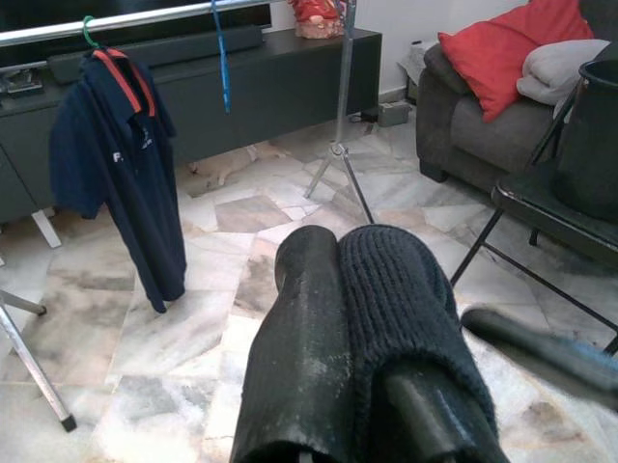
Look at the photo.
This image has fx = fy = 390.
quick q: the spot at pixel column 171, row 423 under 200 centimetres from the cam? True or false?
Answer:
True
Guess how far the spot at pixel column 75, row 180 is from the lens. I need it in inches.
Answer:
Roughly 29.2 inches.
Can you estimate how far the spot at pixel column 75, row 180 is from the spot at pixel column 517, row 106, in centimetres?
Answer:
Approximately 127.0 centimetres.
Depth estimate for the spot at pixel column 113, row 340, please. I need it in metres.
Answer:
About 1.094 metres.
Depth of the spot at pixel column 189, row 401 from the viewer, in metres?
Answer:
0.944 metres.
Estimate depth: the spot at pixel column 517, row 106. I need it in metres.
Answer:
Roughly 1.256 metres from the viewpoint.
